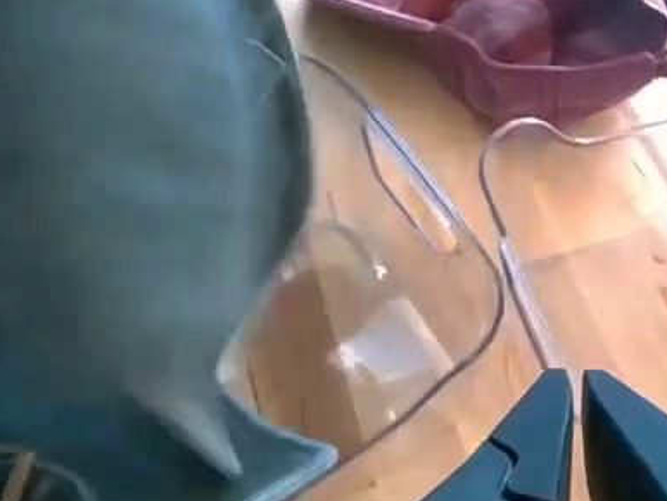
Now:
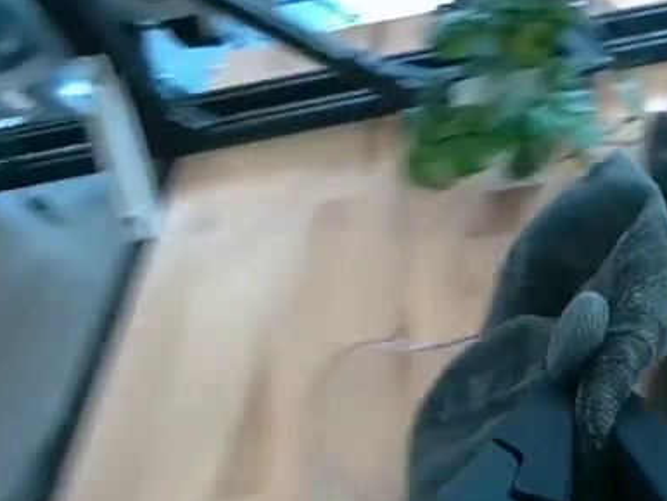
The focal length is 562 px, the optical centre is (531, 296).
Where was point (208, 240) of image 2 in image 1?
out of view
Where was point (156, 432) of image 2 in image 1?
out of view
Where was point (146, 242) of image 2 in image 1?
out of view
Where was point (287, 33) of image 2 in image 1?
out of view
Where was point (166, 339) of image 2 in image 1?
out of view
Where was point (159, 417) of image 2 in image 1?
out of view
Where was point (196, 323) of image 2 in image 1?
out of view
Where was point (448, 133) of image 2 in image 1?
out of view
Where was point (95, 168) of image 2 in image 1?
out of view
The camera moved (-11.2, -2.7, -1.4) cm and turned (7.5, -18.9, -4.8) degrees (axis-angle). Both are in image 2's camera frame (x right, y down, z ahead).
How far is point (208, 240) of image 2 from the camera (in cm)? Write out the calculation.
In image 1: out of view, so can't triangulate
Depth ~ 48.2 cm
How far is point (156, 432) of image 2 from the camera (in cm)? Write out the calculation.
In image 1: out of view, so can't triangulate
Depth ~ 37.3 cm
